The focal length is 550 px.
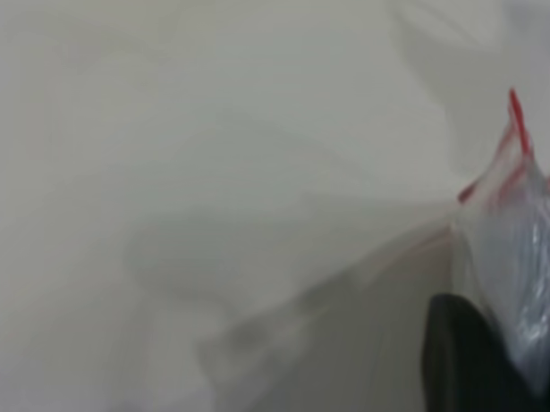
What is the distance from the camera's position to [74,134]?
0.229 meters

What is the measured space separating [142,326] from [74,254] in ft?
0.118

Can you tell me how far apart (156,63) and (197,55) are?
2.5cm

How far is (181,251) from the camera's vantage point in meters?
0.217

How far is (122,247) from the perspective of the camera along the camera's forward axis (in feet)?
0.681

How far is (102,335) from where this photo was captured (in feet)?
0.606

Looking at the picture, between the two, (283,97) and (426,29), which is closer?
(283,97)

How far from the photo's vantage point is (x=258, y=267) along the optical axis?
227 millimetres

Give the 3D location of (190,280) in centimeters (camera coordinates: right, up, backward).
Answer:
(-3.2, -2.9, -21.2)

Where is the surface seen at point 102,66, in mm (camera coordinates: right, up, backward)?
(-80, 65, -258)

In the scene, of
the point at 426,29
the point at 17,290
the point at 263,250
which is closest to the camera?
the point at 17,290

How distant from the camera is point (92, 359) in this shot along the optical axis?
0.179 m

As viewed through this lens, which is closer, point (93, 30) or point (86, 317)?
point (86, 317)

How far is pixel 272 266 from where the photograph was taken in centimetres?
23.0

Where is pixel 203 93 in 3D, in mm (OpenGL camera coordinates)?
(-35, 56, -272)

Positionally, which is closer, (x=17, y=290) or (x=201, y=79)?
(x=17, y=290)

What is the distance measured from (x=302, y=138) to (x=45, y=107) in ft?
0.396

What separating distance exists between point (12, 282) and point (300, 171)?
13.7cm

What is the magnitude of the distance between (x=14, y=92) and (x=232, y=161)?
95 millimetres

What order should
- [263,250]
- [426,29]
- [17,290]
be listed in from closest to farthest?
[17,290], [263,250], [426,29]

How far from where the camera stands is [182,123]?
0.839 feet

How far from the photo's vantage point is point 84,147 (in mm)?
226

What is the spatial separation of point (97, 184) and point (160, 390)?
8.5cm
